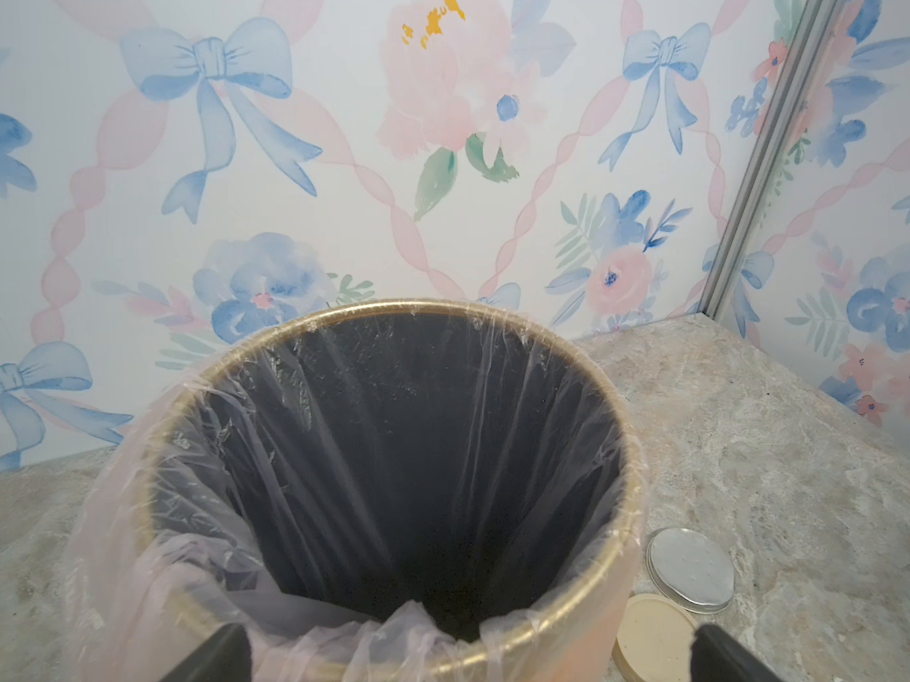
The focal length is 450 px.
If horizontal pixel positions are counted from the image's left edge, is the translucent grey round lid's value smaller or larger than the gripper's? Answer: larger
Suppose the image is mirrored so that its top and bottom trade places. Is the translucent grey round lid then on the right or left side? Answer: right
